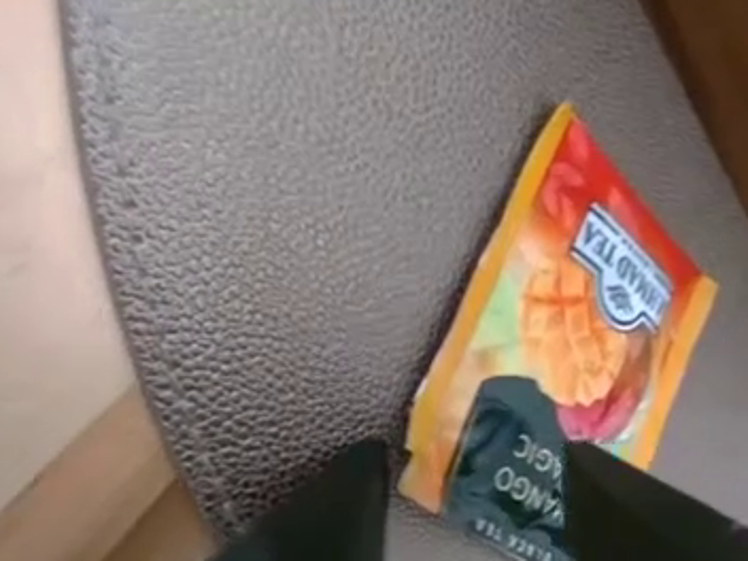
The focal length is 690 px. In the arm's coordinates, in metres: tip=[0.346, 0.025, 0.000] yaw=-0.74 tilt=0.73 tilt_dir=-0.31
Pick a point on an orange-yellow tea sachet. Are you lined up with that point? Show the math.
Orange-yellow tea sachet: pixel (568, 372)
Going straight down, the gripper lands at: (457, 471)
Gap right in the image: about 0.025 m
Gap up in the image: about 0.015 m
Image right, in the arm's axes = (cos(yaw), sin(yaw)) = (cos(-0.74), sin(-0.74)) = (0.738, -0.674)
Image up, in the arm's axes = (-sin(yaw), cos(yaw)) = (0.674, 0.738)
Move = gap right * image right + gap up * image up = 0.025 * (0.738, -0.674) + 0.015 * (0.674, 0.738) = (0.029, -0.006) m
Target = tip + move = (0.346, 0.025) + (0.029, -0.006) = (0.375, 0.019) m
Distance to move = sqrt(0.029^2 + (-0.006)^2) = 0.030 m
Lined up (within 0.02 m)? 0.030 >= 0.02, so no
